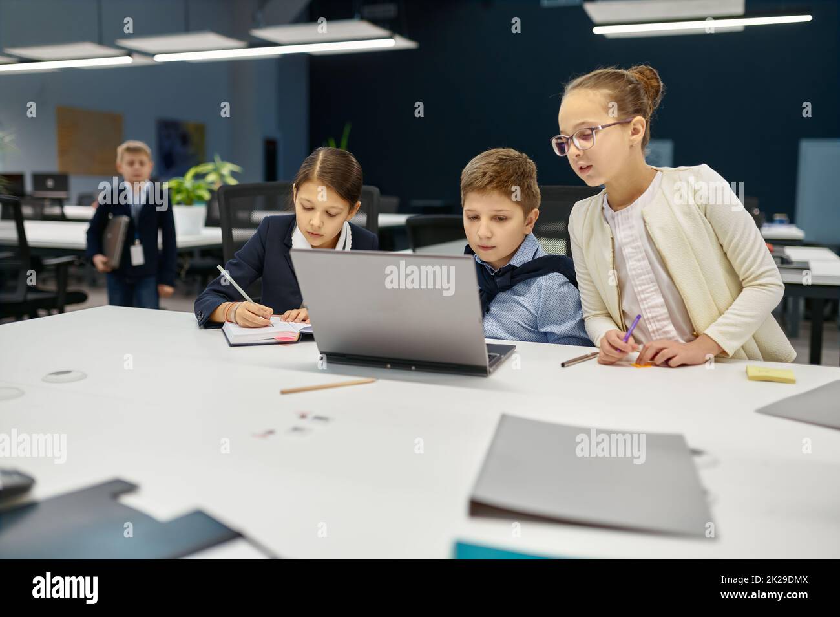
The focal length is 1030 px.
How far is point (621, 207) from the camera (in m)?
2.184
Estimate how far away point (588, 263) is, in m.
2.190
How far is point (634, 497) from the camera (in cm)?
133.5
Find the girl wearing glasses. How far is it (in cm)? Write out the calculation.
Position in the image: (660, 237)
Edges: (576, 78), (722, 356)
Span in pixels = sqrt((722 - 576)^2 + (356 - 78)^2) = 314 px
True span ≈ 63.9 cm
Depth = focal length * true span / span in pixels = 1030 * 63.9 / 314 = 209.6 cm
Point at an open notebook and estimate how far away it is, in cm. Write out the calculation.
Position in the image: (265, 333)
Edges: (224, 334), (311, 330)
Span in pixels = sqrt((311 - 224)^2 + (334 - 330)^2) = 87 px
True span ≈ 17.9 cm
Depth = focal length * true span / span in pixels = 1030 * 17.9 / 87 = 211.9 cm
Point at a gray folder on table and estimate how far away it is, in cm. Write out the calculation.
Position in the image: (590, 479)
Edges: (481, 467), (705, 494)
Span in pixels = sqrt((705 - 481)^2 + (494 - 467)^2) = 226 px
True span ≈ 29.9 cm
Depth = focal length * true span / span in pixels = 1030 * 29.9 / 226 = 136.3 cm
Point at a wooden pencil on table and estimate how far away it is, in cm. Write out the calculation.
Position in the image: (327, 386)
Edges: (280, 392), (375, 380)
Span in pixels = sqrt((375 - 280)^2 + (392 - 380)^2) = 96 px
True span ≈ 16.3 cm
Depth = focal length * true span / span in pixels = 1030 * 16.3 / 96 = 174.9 cm
